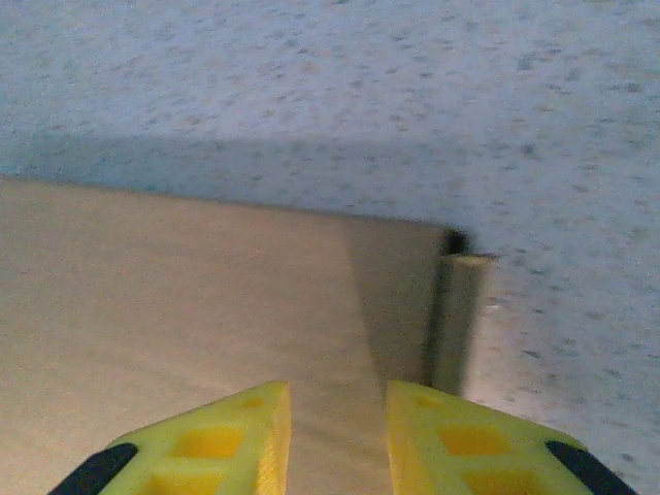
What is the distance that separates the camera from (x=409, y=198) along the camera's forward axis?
0.15 meters

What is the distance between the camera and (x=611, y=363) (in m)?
0.12

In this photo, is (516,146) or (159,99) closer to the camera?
(516,146)

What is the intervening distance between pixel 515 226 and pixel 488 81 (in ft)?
0.18

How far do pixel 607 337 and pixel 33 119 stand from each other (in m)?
0.32

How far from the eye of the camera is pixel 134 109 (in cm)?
21.5

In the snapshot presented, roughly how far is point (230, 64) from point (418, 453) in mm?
188

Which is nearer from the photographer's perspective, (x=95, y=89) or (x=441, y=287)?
(x=441, y=287)

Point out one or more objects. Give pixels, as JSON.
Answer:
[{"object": "top panel", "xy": [175, 299]}]

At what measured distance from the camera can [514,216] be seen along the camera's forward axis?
0.14 m

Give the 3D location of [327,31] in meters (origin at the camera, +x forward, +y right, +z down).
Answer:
(0.173, -0.002, -0.095)

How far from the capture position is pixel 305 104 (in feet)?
0.57

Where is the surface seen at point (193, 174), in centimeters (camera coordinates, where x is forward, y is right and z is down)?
(19.4, -6.7, -3.7)

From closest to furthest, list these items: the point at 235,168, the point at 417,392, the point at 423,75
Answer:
the point at 417,392 → the point at 423,75 → the point at 235,168

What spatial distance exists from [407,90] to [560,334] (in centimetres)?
10.3

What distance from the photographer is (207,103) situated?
0.20 meters

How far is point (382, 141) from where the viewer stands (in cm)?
15.9

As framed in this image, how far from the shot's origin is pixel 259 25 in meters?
0.19
